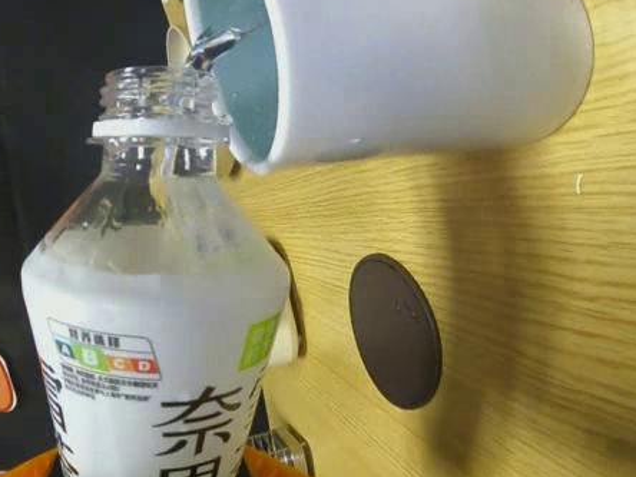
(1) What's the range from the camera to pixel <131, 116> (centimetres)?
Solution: approx. 8.5 centimetres
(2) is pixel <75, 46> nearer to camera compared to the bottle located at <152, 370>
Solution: no
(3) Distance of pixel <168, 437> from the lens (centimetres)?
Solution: approx. 8.4 centimetres
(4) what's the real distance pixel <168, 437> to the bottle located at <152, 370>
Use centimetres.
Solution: approx. 2.0 centimetres
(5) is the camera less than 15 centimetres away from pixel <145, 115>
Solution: yes
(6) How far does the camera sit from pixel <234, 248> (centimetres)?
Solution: approx. 8.8 centimetres
